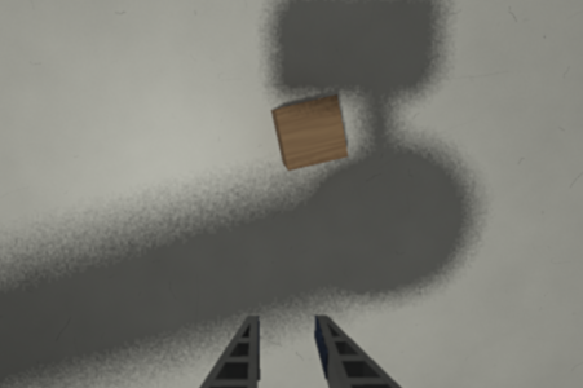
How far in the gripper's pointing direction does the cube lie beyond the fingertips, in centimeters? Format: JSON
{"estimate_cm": 4}

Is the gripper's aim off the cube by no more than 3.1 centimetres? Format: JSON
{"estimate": false}

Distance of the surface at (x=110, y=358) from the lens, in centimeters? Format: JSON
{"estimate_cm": 21}

